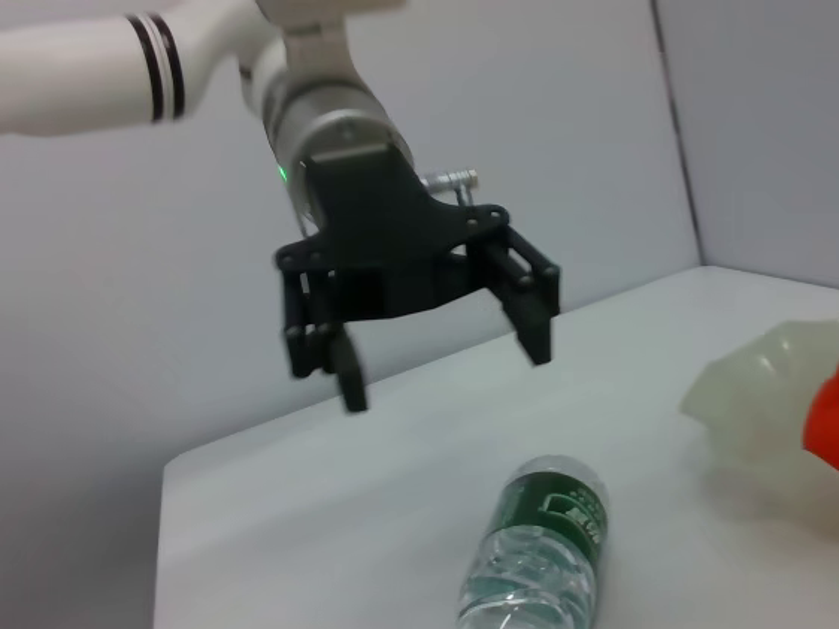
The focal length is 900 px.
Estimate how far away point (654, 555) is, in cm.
48.7
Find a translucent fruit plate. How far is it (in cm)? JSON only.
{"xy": [751, 399], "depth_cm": 54.5}
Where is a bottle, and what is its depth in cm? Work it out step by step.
Position in the image: (529, 590)
Edge pixels: (466, 579), (594, 599)
Size in pixels = √((594 − 466)² + (599 − 579)²) = 130 px
Physical size ≈ 6.0 cm
Depth = focal length × physical size / size in pixels = 900 × 6.0 / 130 = 41.5 cm
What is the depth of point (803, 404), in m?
0.554
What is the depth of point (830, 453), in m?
0.462
